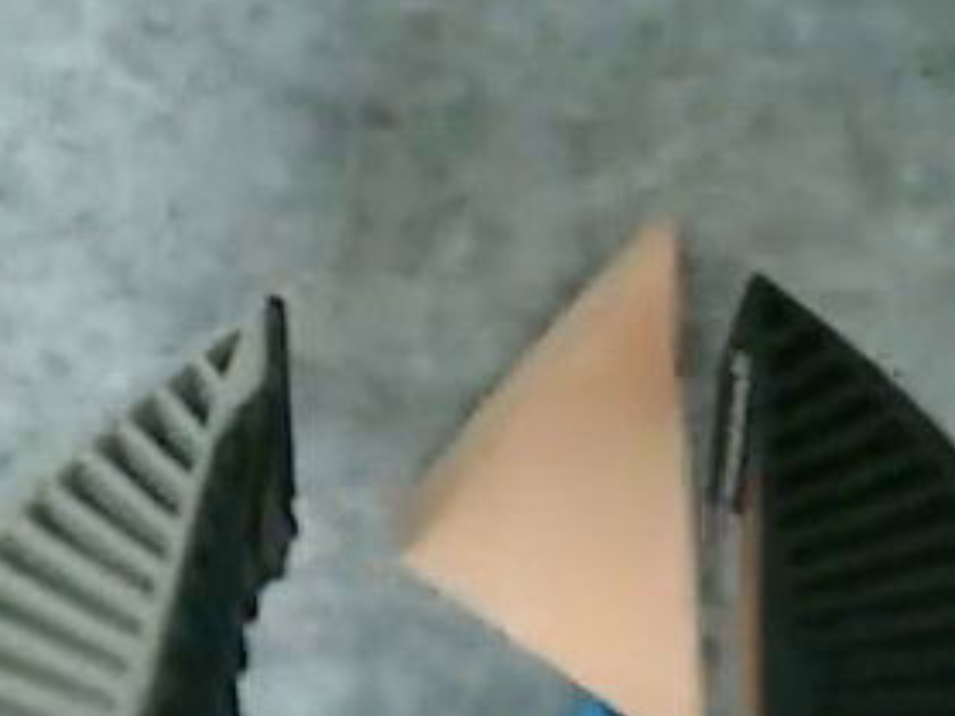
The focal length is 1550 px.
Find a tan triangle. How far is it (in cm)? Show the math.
Position in the image: (576, 498)
Edge pixels: (403, 505), (691, 492)
Size in the image = √((691 − 403)² + (505 − 492)²) = 288 px
Actual size ≈ 2.5 cm
Distance = focal length × actual size ÷ size in the image = 1550 × 2.5 ÷ 288 = 13.5 cm
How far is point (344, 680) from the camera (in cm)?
13.9
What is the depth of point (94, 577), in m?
0.10
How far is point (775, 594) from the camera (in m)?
0.09
